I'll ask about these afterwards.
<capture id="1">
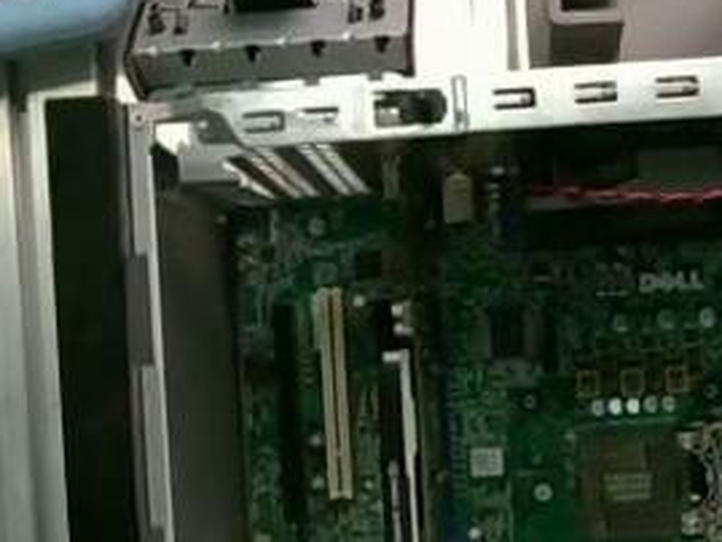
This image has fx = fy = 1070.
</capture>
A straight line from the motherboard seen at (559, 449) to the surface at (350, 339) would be 10 centimetres long.
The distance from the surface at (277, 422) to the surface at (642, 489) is 15 centimetres.
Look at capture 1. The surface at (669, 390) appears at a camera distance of 42 centimetres.
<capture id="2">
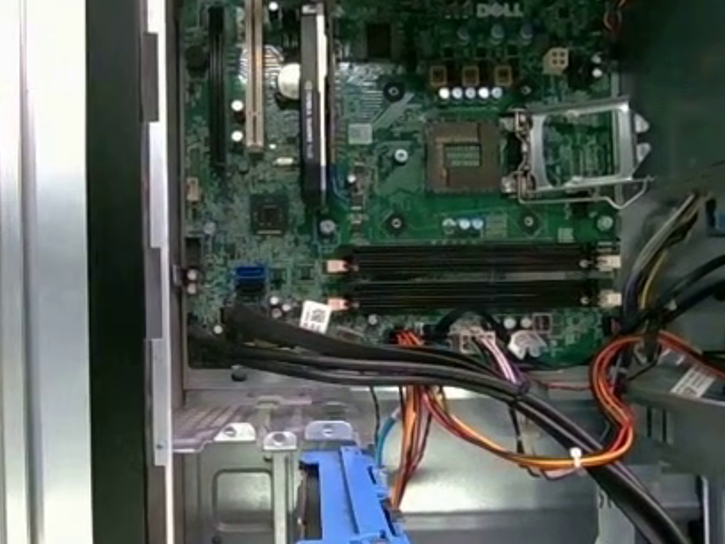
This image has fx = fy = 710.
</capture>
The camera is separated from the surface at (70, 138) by 41 centimetres.
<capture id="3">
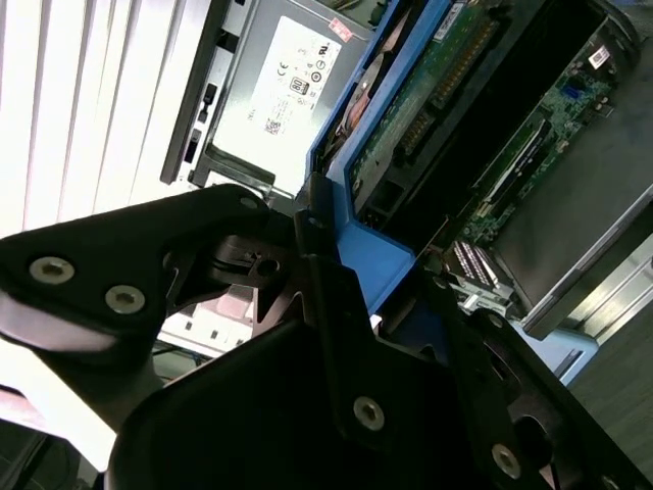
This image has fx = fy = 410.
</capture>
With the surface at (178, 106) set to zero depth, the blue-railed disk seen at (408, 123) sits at -15 centimetres.
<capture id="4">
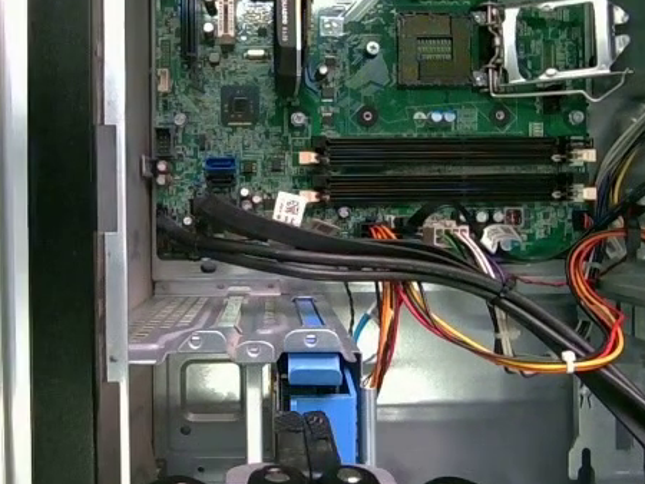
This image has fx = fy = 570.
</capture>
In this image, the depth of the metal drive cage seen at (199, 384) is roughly 33 centimetres.
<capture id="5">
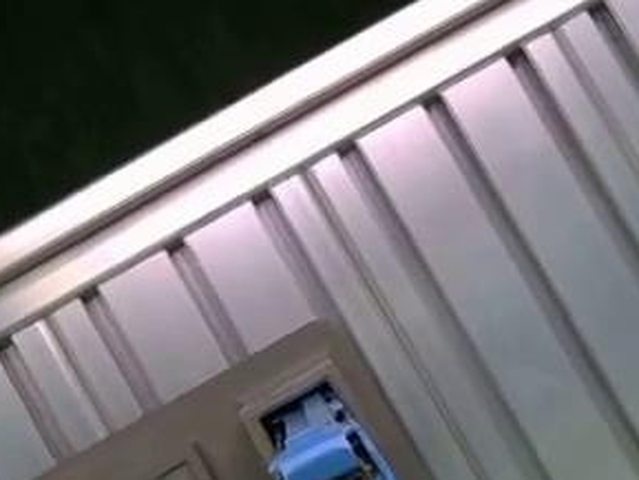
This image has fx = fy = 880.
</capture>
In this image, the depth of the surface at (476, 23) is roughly 36 centimetres.
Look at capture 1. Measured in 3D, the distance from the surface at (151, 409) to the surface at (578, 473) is 19 centimetres.
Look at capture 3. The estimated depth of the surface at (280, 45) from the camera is 26 centimetres.
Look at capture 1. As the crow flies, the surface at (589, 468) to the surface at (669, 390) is 5 centimetres.
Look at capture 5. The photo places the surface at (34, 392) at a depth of 35 centimetres.
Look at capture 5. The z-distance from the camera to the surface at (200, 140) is 35 centimetres.
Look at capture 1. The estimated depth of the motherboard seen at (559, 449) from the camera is 43 centimetres.
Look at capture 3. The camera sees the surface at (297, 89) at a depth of 28 centimetres.
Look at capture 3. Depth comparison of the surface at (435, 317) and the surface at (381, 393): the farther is the surface at (435, 317).
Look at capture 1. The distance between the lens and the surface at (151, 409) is 30 centimetres.
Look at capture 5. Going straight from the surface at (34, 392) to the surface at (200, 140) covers 12 centimetres.
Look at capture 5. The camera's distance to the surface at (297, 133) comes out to 36 centimetres.
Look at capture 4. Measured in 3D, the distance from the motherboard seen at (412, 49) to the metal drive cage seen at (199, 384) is 23 centimetres.
